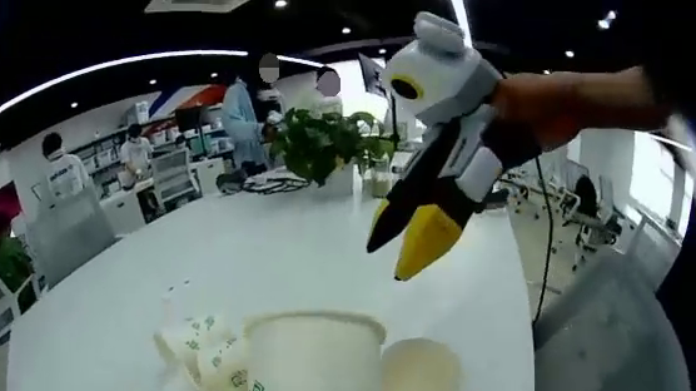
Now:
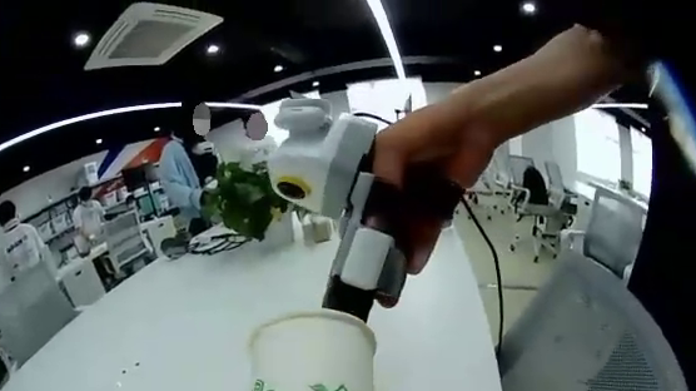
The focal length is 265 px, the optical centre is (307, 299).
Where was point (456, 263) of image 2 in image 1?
[502, 240]
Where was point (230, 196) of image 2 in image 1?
[299, 138]
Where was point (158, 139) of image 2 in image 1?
[214, 85]
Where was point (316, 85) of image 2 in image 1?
[382, 53]
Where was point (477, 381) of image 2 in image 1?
[515, 345]
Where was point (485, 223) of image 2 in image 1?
[531, 220]
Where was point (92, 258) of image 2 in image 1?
[136, 192]
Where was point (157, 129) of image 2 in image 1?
[214, 75]
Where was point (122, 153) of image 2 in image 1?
[175, 95]
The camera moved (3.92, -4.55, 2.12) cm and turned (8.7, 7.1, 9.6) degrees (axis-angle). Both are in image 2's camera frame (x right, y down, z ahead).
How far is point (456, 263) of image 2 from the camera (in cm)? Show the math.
Same point in image 1: (502, 240)
Lens distortion: too large to triangulate
Depth by eye ≈ 55.5 cm
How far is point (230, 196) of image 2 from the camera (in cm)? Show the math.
Same point in image 1: (299, 138)
Lens distortion: too large to triangulate
Depth by eye ≈ 69.7 cm
